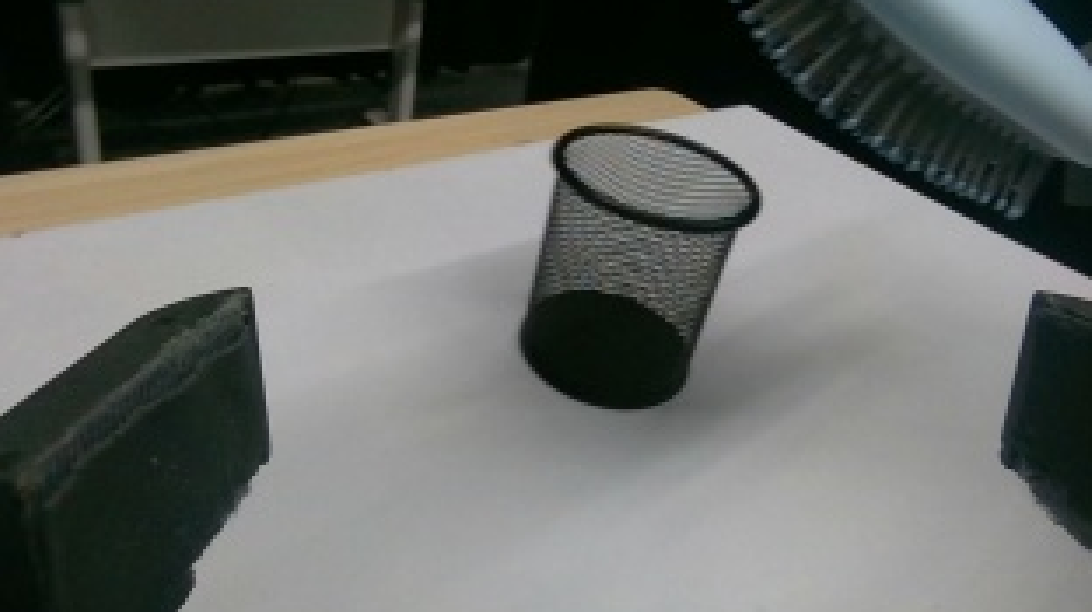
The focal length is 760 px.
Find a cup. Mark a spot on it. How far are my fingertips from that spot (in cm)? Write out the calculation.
Where the fingertips would meet: at (631, 316), depth ≈ 11.4 cm
Cup: at (642, 309), depth ≈ 31.5 cm
Ahead = object depth − fingertip depth = 31.5 − 11.4 = 20.1 cm
Right of the fingertips ≈ 2.1 cm
Down from the fingertips ≈ 1.1 cm
Total distance = √(ahead² + right² + down²) = √(20.1² + 2.1² + 1.1²) = 20.2 cm
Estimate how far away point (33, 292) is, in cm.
32.5
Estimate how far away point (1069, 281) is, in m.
0.552
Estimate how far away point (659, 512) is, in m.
0.297
